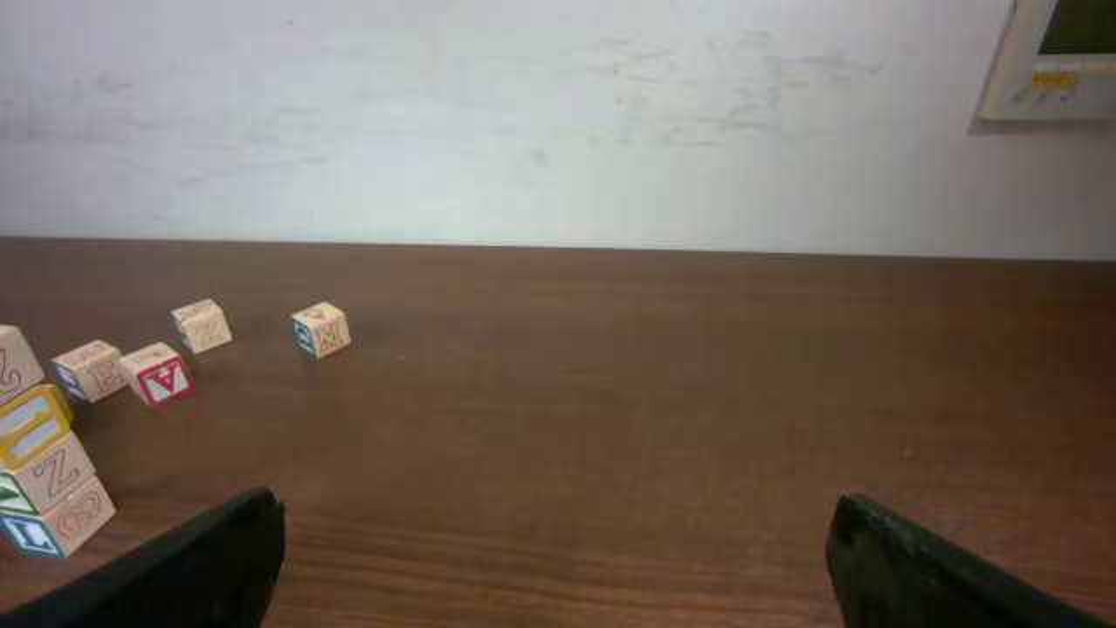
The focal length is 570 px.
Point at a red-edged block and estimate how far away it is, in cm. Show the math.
Location: (157, 368)
Edges: (145, 347), (170, 401)
Size in the image = √((170 − 145)² + (401 − 347)²) = 60 px
Real size ≈ 4.2 cm
Depth = focal length × real size ÷ size in the image = 570 × 4.2 ÷ 60 = 39.9 cm
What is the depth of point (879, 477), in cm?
33.1
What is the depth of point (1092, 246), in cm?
58.5
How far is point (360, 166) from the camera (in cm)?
61.6
